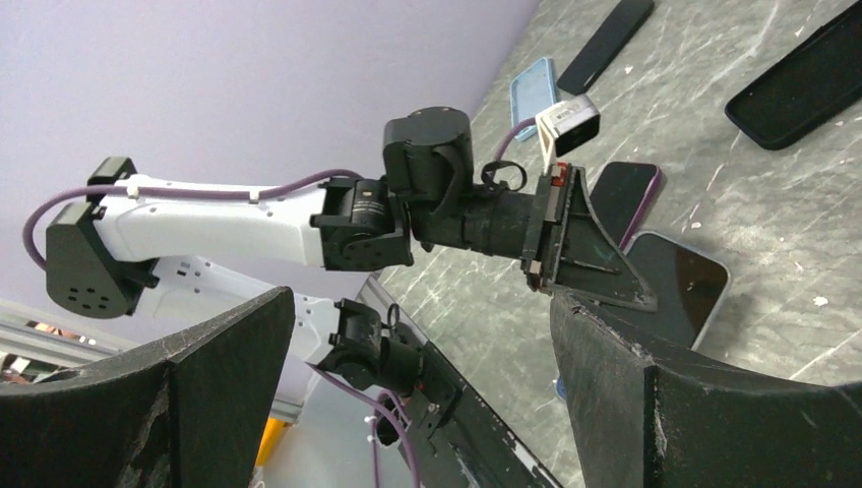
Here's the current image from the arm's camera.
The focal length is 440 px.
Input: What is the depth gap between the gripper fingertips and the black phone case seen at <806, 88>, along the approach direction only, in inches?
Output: The black phone case seen at <806, 88> is 9.8 inches ahead.
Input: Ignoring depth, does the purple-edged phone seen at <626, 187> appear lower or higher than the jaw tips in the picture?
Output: In the picture, the purple-edged phone seen at <626, 187> appears higher than the jaw tips.
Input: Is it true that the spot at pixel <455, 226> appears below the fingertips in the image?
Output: No.
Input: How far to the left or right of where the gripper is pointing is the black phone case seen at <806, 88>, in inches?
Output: Something like 12.2 inches right.
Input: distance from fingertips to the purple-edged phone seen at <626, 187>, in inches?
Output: Roughly 14.8 inches.
